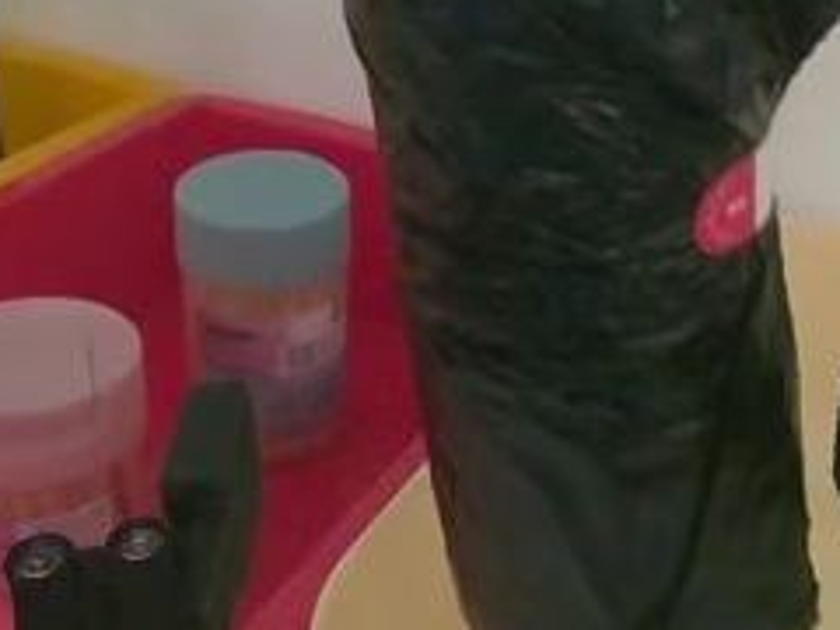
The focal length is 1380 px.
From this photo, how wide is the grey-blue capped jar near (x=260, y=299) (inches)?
Just about 1.8 in.
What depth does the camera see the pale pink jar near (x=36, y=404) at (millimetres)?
291 mm from the camera.
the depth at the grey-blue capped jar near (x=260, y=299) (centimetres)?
Close to 37.9 cm.
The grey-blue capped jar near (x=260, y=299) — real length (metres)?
About 0.085 m, I think.
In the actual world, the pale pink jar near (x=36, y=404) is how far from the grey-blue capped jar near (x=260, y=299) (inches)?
Straight line: 3.7 in.
